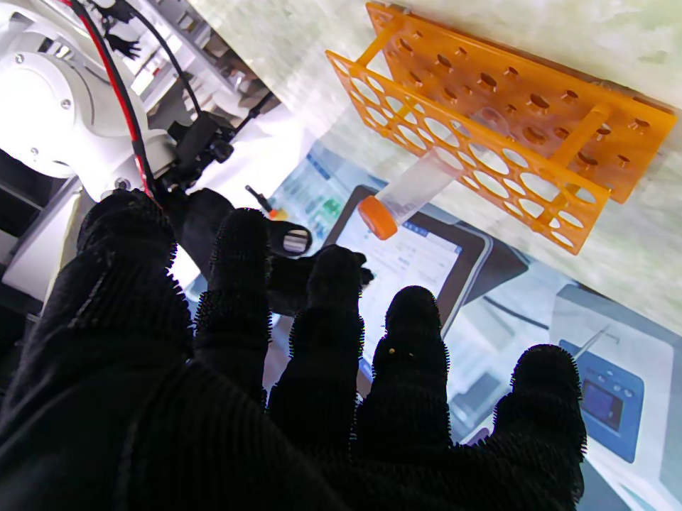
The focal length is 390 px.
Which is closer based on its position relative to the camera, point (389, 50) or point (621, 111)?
point (621, 111)

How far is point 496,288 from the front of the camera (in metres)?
0.716

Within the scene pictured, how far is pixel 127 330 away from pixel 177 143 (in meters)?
0.267

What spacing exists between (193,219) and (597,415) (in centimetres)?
56.2

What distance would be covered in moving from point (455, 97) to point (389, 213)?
0.361ft

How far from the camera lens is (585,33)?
0.195 m

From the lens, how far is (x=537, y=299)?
67.1 cm

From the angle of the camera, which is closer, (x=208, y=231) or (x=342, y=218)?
(x=208, y=231)

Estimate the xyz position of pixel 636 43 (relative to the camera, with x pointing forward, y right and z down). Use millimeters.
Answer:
(182, 129, -93)

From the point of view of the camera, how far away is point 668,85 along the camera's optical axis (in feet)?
0.617

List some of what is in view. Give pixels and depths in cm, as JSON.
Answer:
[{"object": "capped tube", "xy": [401, 199], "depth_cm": 29.9}]

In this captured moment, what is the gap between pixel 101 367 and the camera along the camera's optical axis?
0.058m

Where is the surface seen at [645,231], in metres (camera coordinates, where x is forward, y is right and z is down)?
(0.312, 0.226, -0.018)

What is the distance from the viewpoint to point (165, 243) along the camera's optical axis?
0.084 m

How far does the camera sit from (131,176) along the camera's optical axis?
27.8 cm

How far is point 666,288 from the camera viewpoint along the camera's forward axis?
36.4 centimetres

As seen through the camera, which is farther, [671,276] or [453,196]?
[453,196]

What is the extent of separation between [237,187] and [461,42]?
1196 mm
